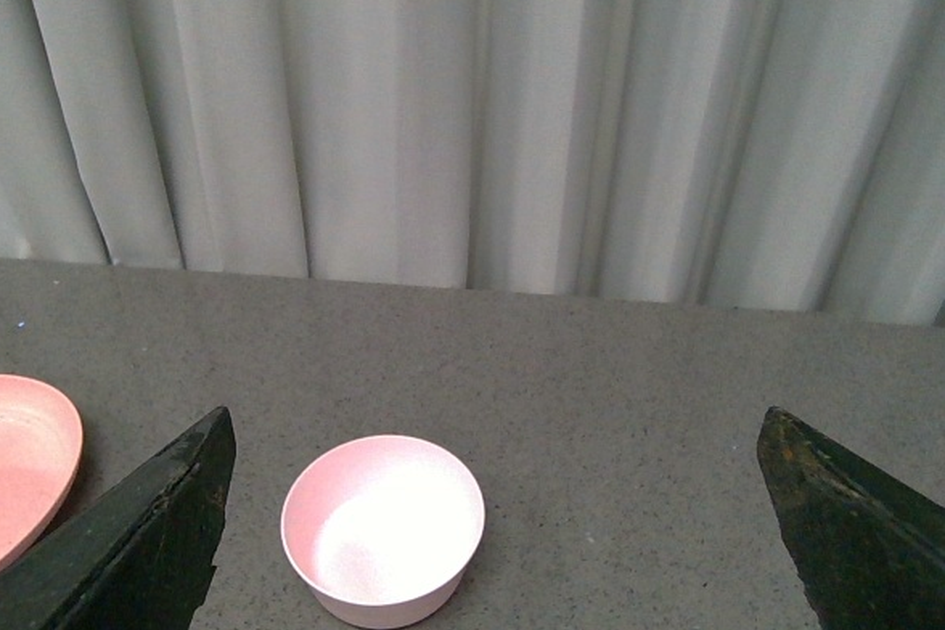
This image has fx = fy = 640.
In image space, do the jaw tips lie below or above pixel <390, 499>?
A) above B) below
A)
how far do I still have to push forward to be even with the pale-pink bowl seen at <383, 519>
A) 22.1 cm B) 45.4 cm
A)
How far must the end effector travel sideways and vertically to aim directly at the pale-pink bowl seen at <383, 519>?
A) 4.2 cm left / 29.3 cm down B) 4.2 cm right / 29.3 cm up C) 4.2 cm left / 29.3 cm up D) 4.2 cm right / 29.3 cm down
A)
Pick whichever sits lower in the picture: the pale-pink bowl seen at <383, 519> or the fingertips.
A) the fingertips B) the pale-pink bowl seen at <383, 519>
B)
